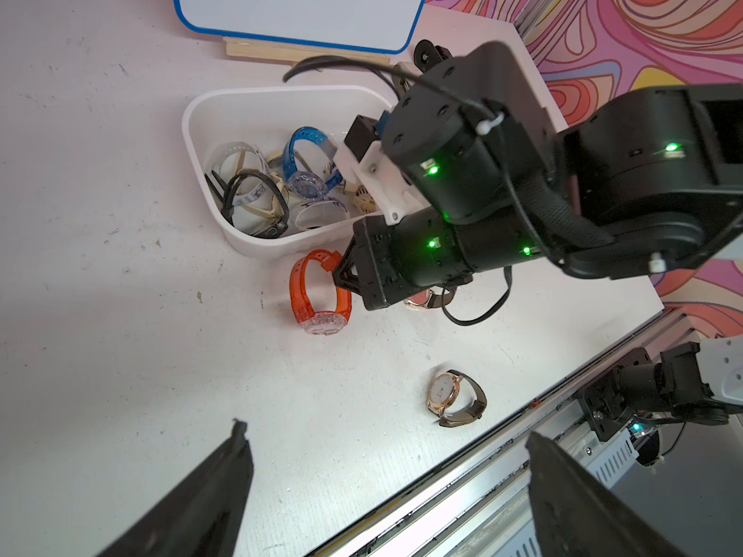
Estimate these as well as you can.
the white-faced watch at (445, 384) z-depth: 35.1 centimeters
the white-faced watch at (445, 384) L-R distance from jaws: right: 6.7 centimeters
